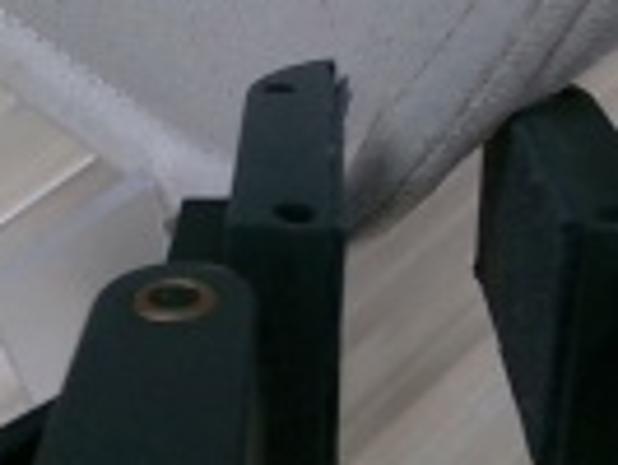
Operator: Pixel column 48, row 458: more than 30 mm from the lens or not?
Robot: yep
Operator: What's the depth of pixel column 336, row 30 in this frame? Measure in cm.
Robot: Its depth is about 12.6 cm.
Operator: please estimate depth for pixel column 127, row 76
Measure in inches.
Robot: It's 6.3 in away.
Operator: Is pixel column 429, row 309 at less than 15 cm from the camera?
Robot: nope
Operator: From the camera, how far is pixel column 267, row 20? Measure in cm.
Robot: Roughly 13.7 cm from the viewpoint.
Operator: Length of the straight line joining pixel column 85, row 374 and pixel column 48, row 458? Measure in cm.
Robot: Just about 0.8 cm.
